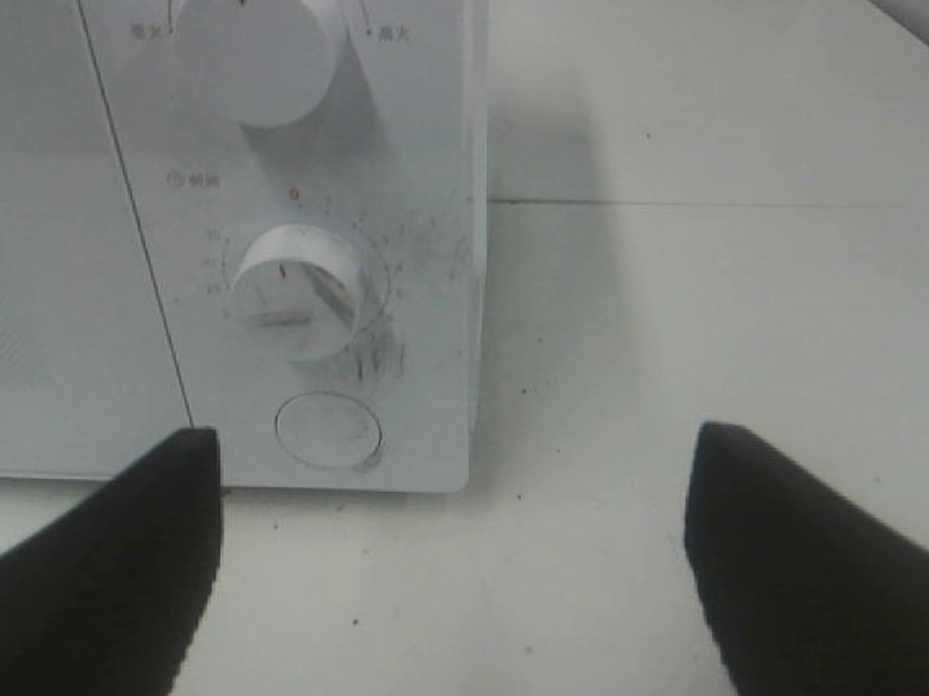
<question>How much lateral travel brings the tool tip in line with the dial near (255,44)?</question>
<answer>left: 0.044 m</answer>
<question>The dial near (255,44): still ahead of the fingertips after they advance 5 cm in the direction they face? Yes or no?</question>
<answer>yes</answer>
